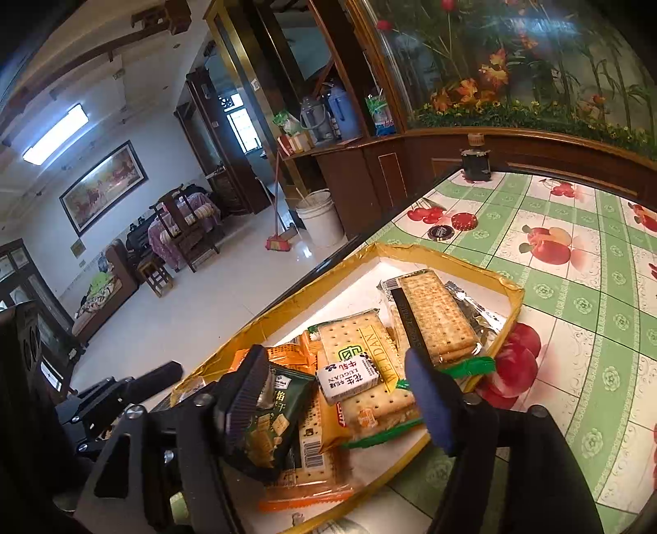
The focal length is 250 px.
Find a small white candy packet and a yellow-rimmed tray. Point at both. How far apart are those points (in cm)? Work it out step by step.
Small white candy packet: at (349, 377), depth ≈ 13.6 cm
Yellow-rimmed tray: at (513, 296), depth ≈ 16.2 cm
Gap across the image ≈ 13.8 cm
Depth gap = 16.2 − 13.6 = 2.6 cm
Straight-line distance = √(gap across the image² + depth gap²) = √(13.8² + 2.6²) = 14.0 cm
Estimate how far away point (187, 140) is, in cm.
364.3
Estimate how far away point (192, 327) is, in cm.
182.4
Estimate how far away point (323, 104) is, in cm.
131.3
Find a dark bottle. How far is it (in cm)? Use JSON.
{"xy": [476, 164], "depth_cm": 39.3}
